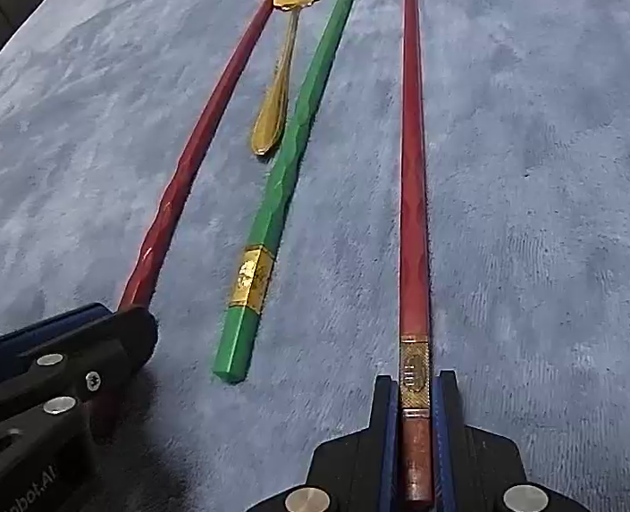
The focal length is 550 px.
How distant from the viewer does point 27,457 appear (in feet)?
0.26

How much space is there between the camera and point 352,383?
13.6cm

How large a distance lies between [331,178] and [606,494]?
12.1 centimetres

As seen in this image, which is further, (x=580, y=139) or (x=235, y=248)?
(x=235, y=248)

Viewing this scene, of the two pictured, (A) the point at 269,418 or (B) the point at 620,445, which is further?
(A) the point at 269,418

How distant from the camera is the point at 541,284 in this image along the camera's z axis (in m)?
0.13

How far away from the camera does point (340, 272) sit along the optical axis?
0.15 metres

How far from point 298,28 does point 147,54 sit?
0.284ft

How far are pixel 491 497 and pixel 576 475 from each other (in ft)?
0.15

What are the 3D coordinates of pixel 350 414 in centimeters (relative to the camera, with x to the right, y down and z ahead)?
(0.8, 3.9, 13.2)

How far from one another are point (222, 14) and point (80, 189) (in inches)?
4.40

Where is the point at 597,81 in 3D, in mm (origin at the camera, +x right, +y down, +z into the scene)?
(92, -59, 160)

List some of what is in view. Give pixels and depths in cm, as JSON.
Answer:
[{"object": "spoon", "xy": [283, 59], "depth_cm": 21.8}, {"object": "green chopstick", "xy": [298, 139], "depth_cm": 18.5}]

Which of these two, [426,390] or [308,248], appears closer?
[426,390]

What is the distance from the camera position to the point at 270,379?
0.14 metres

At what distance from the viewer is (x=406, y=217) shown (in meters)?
0.15

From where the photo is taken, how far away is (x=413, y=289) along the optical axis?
14.0 centimetres

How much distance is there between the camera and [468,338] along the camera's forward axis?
0.432ft
